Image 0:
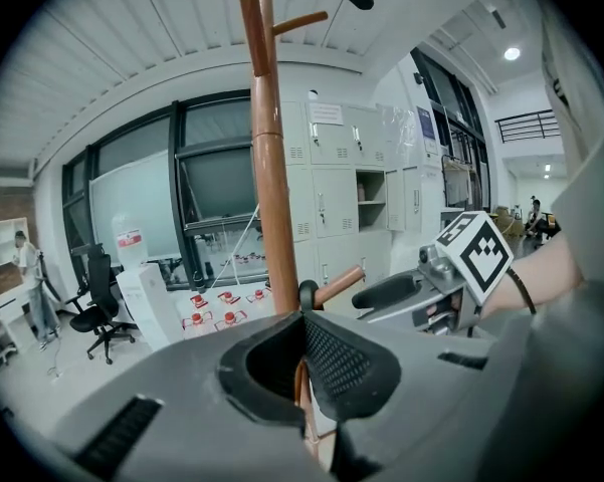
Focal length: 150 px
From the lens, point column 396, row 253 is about 1055 millimeters away.
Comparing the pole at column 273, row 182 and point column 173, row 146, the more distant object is point column 173, row 146.
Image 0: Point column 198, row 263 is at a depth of 1624 millimeters.
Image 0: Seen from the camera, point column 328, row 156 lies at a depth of 844 millimeters.
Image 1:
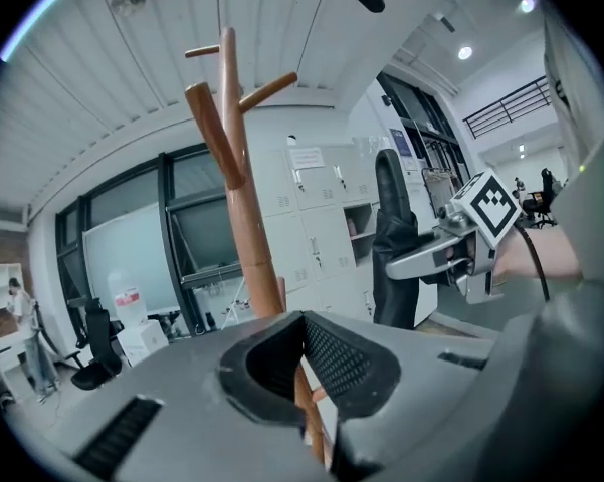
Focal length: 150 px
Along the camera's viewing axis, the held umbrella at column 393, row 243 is 178 millimeters out.
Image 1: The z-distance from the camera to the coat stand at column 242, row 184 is 134 millimeters.
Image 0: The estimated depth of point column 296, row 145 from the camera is 793 millimeters.
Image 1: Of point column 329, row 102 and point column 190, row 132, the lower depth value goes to point column 190, row 132.
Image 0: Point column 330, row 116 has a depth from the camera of 792 millimeters.
